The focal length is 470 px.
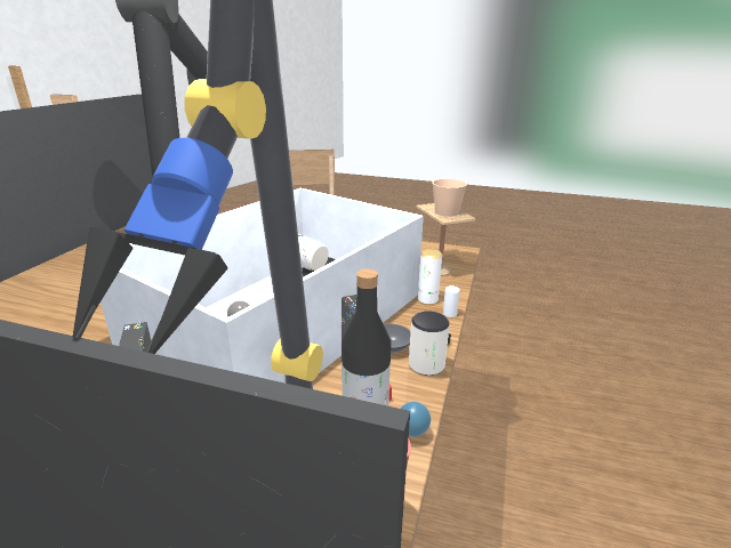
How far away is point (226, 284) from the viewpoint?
119.1 cm

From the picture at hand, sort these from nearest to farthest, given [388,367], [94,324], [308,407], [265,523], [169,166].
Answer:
[308,407]
[265,523]
[169,166]
[388,367]
[94,324]

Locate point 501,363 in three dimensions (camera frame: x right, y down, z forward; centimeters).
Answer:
(67.3, 44.2, 230.0)

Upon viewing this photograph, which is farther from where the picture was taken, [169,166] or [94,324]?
[94,324]

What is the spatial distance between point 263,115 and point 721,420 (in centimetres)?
230.3

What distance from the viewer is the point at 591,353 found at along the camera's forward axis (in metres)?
2.386

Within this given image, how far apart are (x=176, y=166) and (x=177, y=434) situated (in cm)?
24.3

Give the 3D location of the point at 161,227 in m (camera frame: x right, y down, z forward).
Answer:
(-0.191, -0.043, 0.438)

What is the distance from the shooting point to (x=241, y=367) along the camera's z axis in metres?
0.743

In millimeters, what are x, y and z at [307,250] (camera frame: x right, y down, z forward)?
(-141, -57, 1144)

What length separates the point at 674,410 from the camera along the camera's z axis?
6.619ft

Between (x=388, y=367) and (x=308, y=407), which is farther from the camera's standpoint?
(x=388, y=367)

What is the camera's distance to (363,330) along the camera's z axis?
2.215ft

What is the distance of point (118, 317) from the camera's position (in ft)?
3.007

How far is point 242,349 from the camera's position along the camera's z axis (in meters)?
0.734

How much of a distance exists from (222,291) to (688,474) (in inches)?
70.04

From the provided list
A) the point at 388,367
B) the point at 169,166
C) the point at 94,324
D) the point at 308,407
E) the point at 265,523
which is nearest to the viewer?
the point at 308,407

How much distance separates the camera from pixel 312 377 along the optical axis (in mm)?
751

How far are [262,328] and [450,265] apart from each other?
775 mm

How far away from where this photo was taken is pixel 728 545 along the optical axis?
1.473 m

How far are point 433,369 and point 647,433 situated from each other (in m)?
1.478

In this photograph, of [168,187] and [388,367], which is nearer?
[168,187]

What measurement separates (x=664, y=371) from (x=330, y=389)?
6.742 ft
